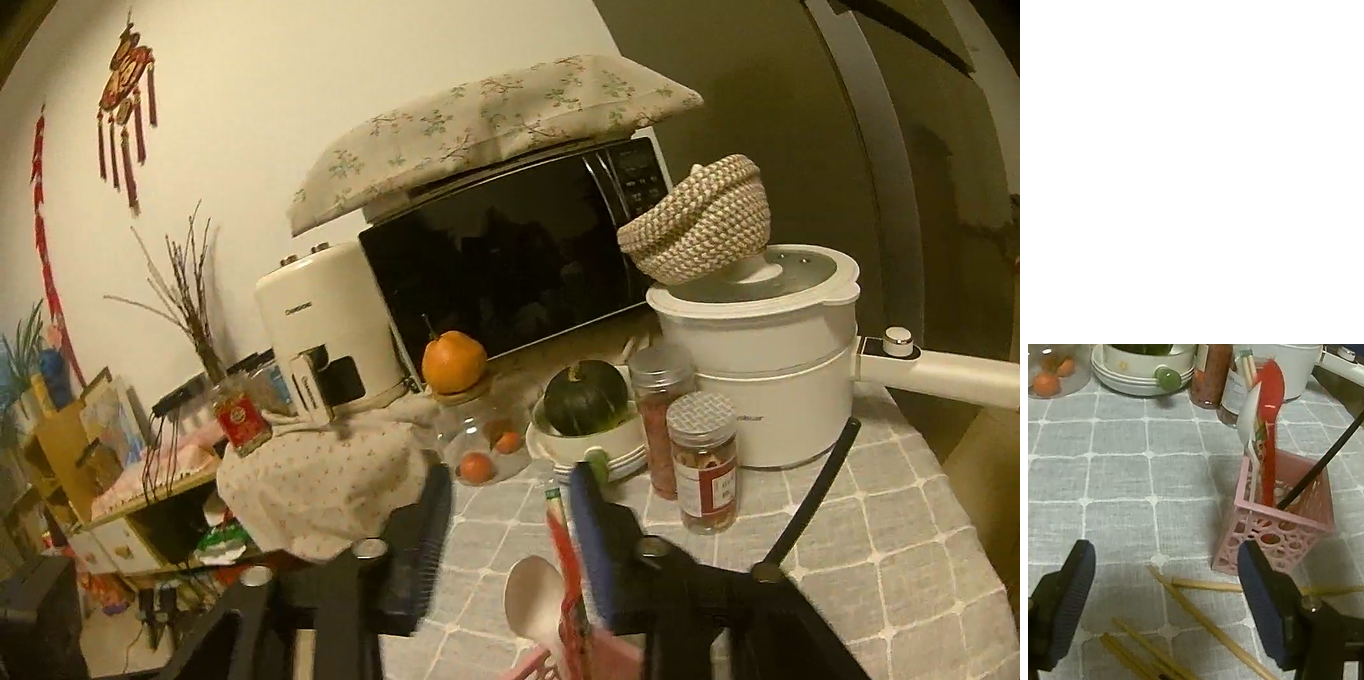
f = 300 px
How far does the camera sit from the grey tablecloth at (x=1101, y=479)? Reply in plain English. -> It's 0.309 meters away.
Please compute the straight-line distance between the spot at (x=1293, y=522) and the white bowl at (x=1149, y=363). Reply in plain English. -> Straight line: 0.299 meters.
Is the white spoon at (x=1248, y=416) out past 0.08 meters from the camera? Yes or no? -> Yes
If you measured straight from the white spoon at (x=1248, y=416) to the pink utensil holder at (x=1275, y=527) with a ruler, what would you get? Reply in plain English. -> roughly 0.081 meters
